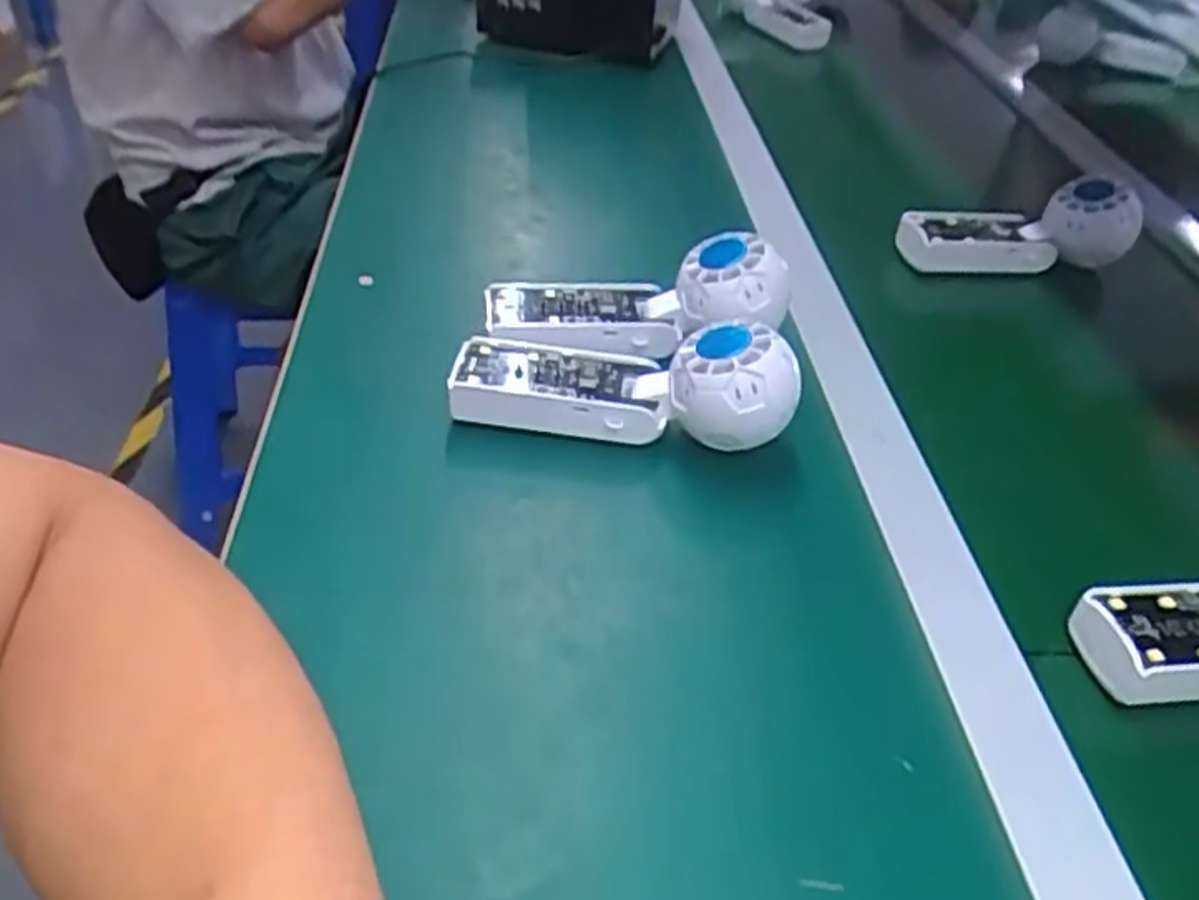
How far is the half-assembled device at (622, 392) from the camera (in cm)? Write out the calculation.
Edge pixels: (446, 388), (800, 388)
Real span ≈ 17.8 cm
Span in pixels = 800 - 446 = 354 px
Focal length ≈ 950 px
Distance from the camera = focal length * real span / span in pixels = 950 * 17.8 / 354 = 47.8 cm
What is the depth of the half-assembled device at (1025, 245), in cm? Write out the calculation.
Edge pixels: (895, 238), (1142, 217)
Real span ≈ 18.2 cm
Span in pixels = sqrt((1142 - 895)^2 + (238 - 217)^2) = 248 px
Distance from the camera = focal length * real span / span in pixels = 950 * 18.2 / 248 = 69.7 cm
